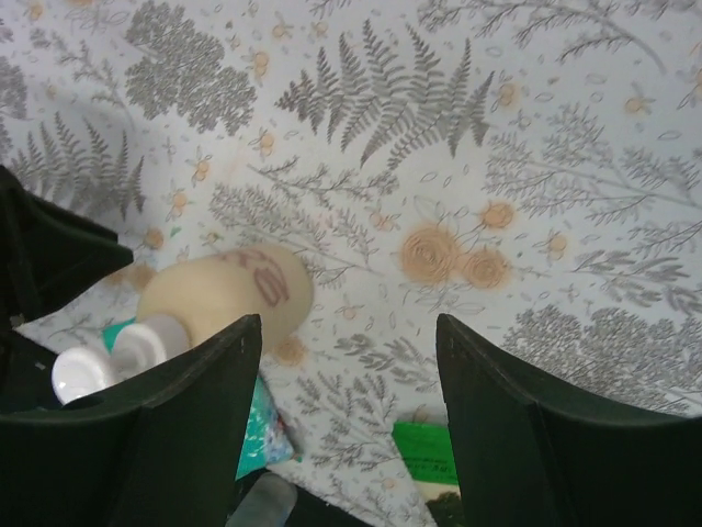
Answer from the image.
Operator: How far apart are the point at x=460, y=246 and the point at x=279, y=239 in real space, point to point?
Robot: 14.1 cm.
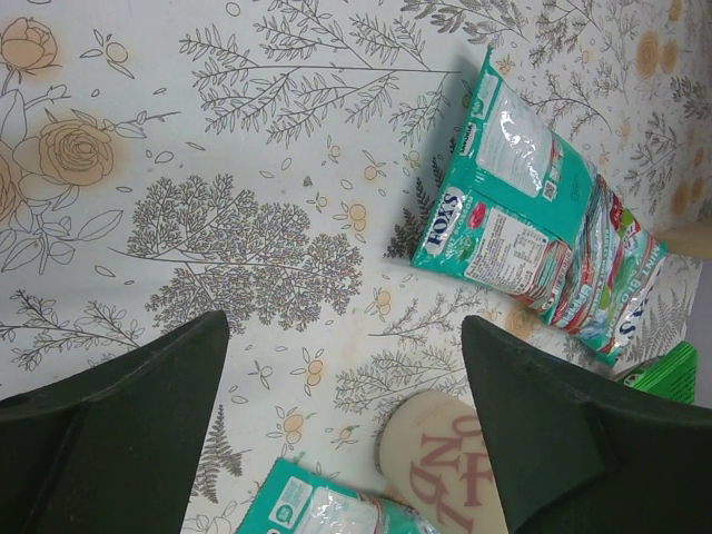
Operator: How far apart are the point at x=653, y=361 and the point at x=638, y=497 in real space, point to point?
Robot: 44.4 cm.
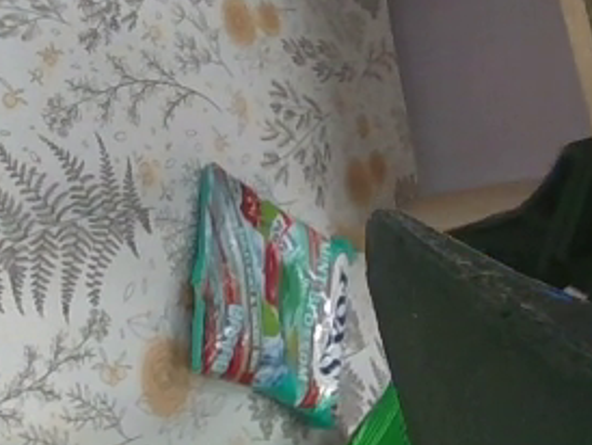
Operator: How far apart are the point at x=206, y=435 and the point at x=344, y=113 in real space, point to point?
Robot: 30.8 cm.
